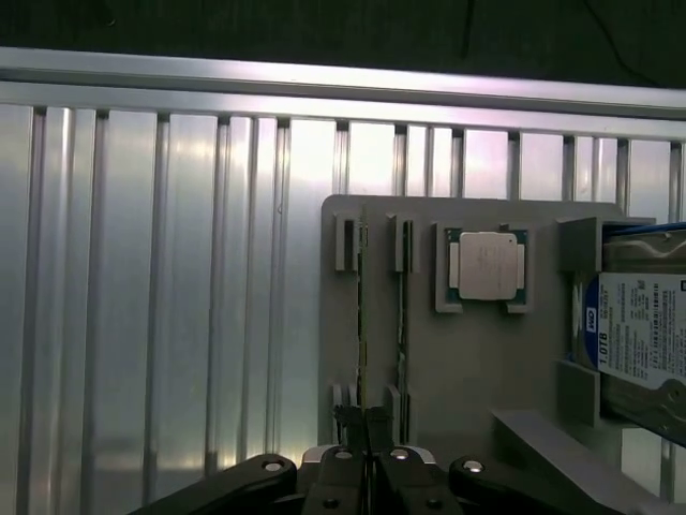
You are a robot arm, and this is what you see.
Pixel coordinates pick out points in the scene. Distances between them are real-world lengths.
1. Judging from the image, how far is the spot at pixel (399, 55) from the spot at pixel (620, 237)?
around 107.7 cm
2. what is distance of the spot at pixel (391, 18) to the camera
around 116.3 cm
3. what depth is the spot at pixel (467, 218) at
around 28.1 cm
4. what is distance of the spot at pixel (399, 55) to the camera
around 115.9 cm
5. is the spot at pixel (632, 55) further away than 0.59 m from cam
yep
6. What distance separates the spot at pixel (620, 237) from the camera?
around 23.7 cm
